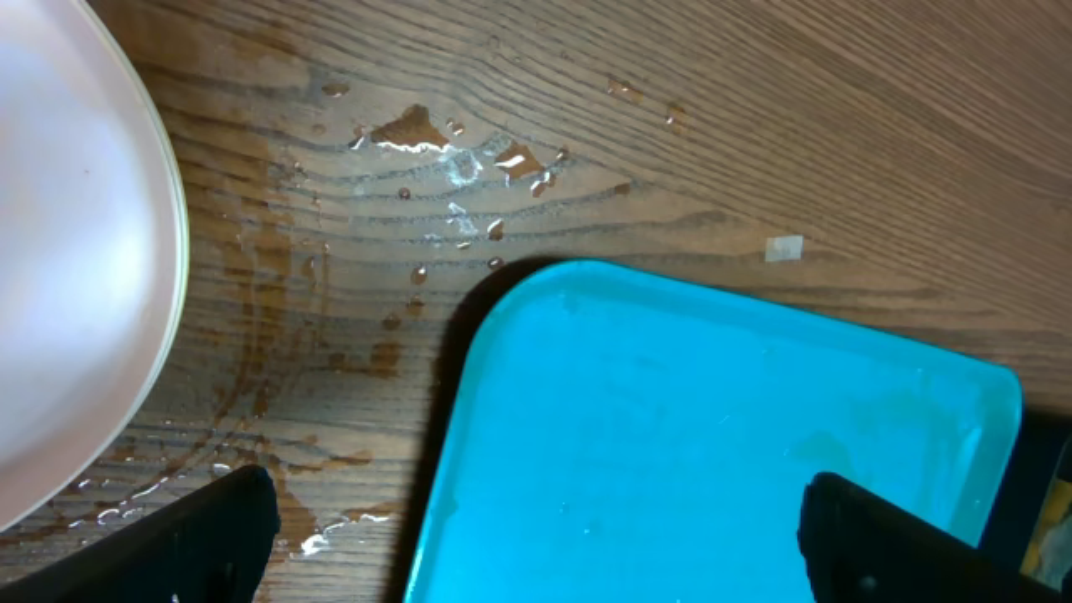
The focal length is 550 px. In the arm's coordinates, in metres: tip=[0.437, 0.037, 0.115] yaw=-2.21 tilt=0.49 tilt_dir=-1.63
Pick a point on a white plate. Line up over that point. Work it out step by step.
White plate: pixel (94, 245)
Going straight down, the gripper lands at: (404, 334)
Gap right in the image ≈ -0.089 m
Gap up in the image ≈ 0.037 m
Image right, in the arm's axes = (cos(yaw), sin(yaw)) = (cos(-2.21), sin(-2.21)) = (-0.597, -0.803)
Image up, in the arm's axes = (-sin(yaw), cos(yaw)) = (0.803, -0.597)
Move = gap right × image right + gap up × image up = -0.089 × (-0.597, -0.803) + 0.037 × (0.803, -0.597) = (0.083, 0.049) m
Goal = tip + move = (0.437, 0.037) + (0.083, 0.049) = (0.520, 0.086) m
Distance to move = √(0.083² + 0.049²) = 0.096 m
Lined up already (within 0.02 m)? 0.096 ≥ 0.02, so no
